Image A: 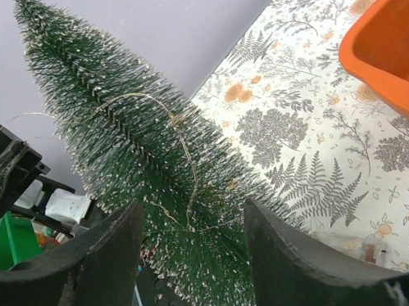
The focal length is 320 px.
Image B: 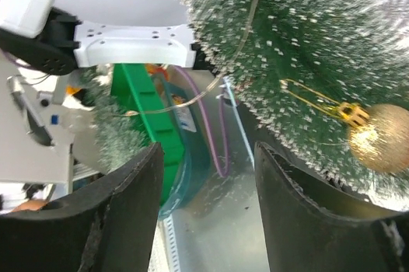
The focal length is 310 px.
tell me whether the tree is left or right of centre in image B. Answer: right
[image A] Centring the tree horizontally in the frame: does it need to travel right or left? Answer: right
